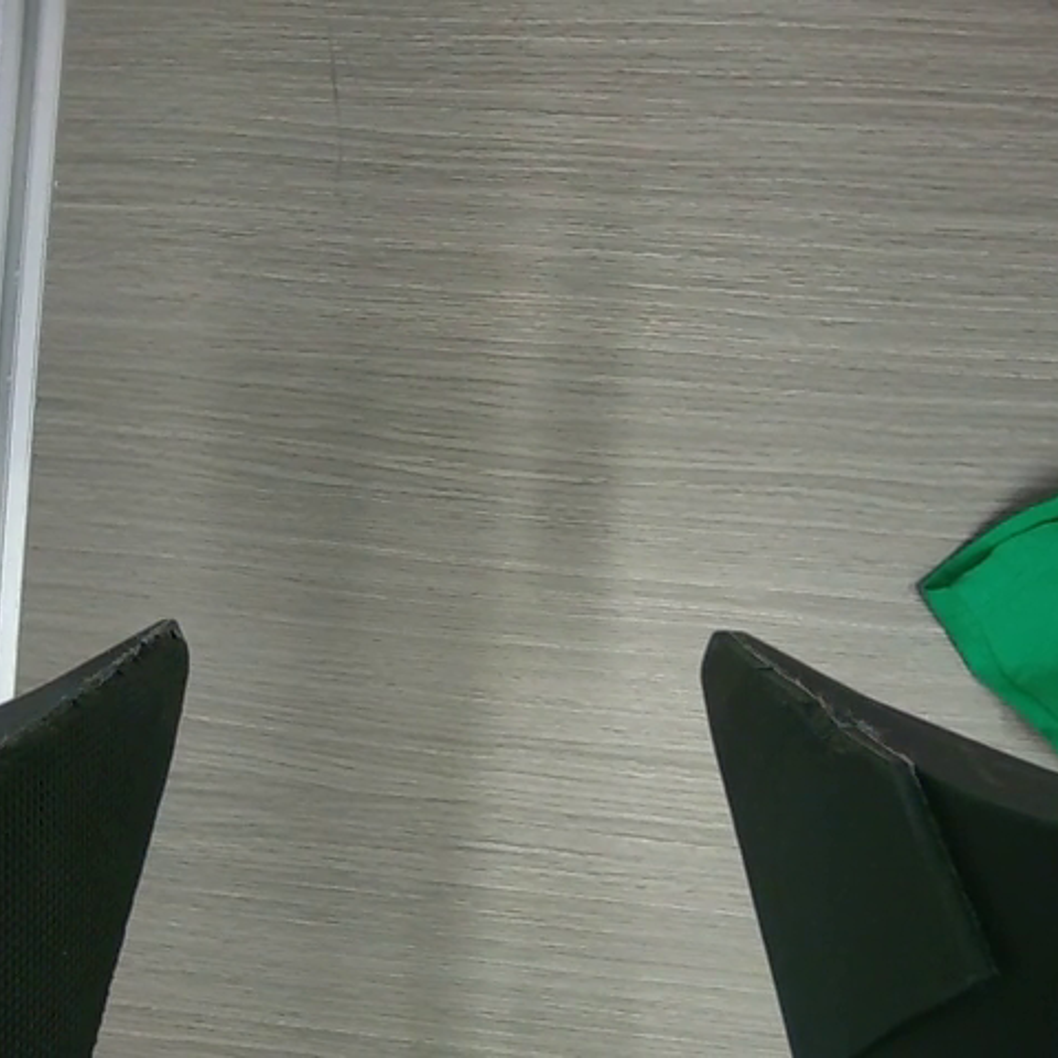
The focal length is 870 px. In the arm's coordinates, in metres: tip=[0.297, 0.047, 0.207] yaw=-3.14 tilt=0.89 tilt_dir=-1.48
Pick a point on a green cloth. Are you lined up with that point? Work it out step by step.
Green cloth: pixel (1054, 605)
Going straight down, the gripper lands at: (512, 583)
Gap right in the picture ≈ 0.202 m
Gap up in the picture ≈ -0.007 m
Picture right, in the arm's axes = (cos(yaw), sin(yaw)) = (cos(-3.14), sin(-3.14)) = (-1.000, -0.002)
Picture up, in the arm's axes = (-sin(yaw), cos(yaw)) = (0.002, -1.000)
Move = gap right × picture right + gap up × picture up = 0.202 × (-1.000, -0.002) + (-0.007) × (0.002, -1.000) = (-0.202, 0.007) m
New position = tip + move = (0.297, 0.047) + (-0.202, 0.007) = (0.095, 0.054) m
Length of the move = √((-0.202)² + 0.007²) = 0.202 m
Lined up (within 0.02 m)? 0.202 ≥ 0.02, so no
